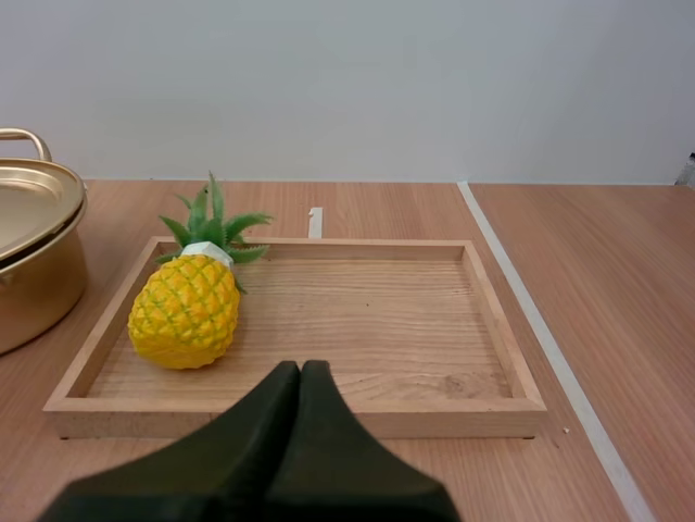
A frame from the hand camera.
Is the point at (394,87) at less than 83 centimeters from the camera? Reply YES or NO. YES
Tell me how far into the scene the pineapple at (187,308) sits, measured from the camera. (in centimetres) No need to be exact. 22 centimeters
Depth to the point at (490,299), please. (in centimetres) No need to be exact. 29 centimeters
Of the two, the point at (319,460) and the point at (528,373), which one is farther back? the point at (528,373)
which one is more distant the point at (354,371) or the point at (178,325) the point at (354,371)
